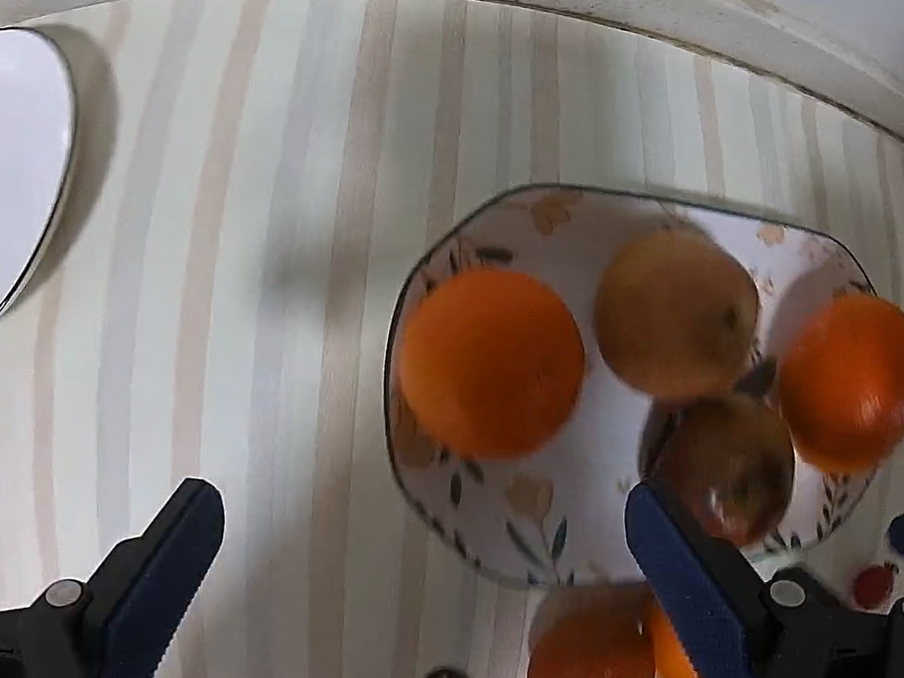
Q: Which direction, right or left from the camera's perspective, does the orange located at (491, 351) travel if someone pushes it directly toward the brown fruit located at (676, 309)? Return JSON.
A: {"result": "right"}
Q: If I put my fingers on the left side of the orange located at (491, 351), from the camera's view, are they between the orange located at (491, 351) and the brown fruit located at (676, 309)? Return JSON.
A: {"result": "no"}
